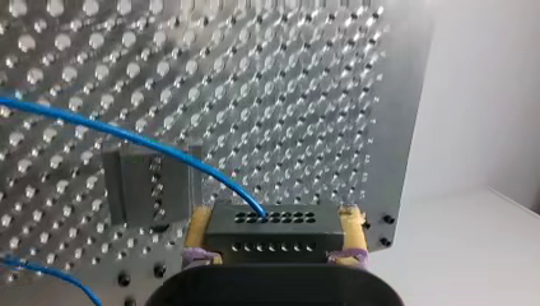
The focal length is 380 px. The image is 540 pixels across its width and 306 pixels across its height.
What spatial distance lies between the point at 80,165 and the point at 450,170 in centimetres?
109.0

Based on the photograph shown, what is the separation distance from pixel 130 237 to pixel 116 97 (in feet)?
0.386

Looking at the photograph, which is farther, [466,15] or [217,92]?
[466,15]

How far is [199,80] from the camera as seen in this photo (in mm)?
288

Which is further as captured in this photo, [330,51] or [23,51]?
[330,51]

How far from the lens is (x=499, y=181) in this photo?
1241mm

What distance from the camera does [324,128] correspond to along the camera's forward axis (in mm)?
344

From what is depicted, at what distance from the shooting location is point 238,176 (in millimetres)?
335

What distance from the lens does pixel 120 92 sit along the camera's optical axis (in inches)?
10.65

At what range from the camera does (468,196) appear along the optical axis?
1184 mm

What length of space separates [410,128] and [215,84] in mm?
201

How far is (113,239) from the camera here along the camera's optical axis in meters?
0.312

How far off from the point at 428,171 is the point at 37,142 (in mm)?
1044

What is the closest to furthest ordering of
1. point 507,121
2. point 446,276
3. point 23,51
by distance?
1. point 23,51
2. point 446,276
3. point 507,121

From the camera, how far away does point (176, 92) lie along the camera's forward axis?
0.935ft

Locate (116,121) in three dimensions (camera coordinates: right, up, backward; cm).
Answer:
(-11.2, 3.0, -27.8)

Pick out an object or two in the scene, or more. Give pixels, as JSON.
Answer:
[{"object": "black connector block", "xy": [274, 231]}, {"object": "blue cable", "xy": [126, 137]}, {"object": "grey holder", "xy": [150, 188]}]

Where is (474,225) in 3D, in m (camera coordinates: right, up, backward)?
(0.559, -0.169, -1.062)
